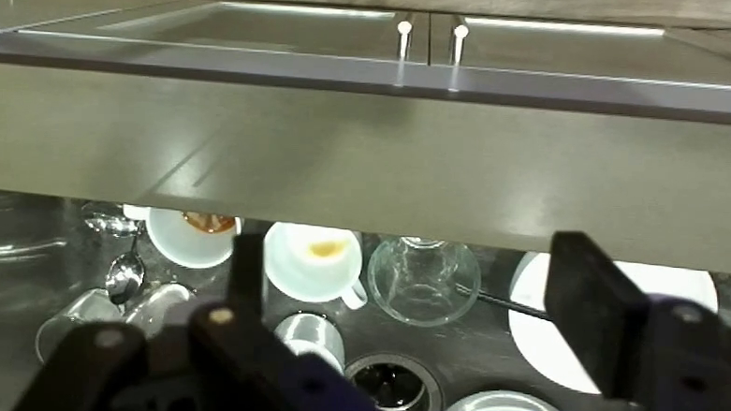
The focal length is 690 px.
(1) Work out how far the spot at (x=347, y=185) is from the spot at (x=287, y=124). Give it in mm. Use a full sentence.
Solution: A string stretched from the spot at (x=347, y=185) to the spot at (x=287, y=124) would measure 57 millimetres.
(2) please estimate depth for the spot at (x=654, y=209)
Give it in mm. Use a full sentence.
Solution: The camera sees the spot at (x=654, y=209) at a depth of 442 millimetres.
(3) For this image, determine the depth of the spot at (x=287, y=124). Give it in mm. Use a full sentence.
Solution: The spot at (x=287, y=124) sits 444 millimetres from the camera.
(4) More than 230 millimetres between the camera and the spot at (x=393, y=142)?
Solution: Yes.
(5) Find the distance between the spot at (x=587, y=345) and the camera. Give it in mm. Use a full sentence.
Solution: Measured from the camera, the spot at (x=587, y=345) is 152 millimetres away.
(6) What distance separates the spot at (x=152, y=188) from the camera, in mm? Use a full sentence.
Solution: The z-distance from the camera to the spot at (x=152, y=188) is 469 millimetres.
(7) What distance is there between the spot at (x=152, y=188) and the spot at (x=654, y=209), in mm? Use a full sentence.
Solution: As the crow flies, the spot at (x=152, y=188) to the spot at (x=654, y=209) is 326 millimetres.
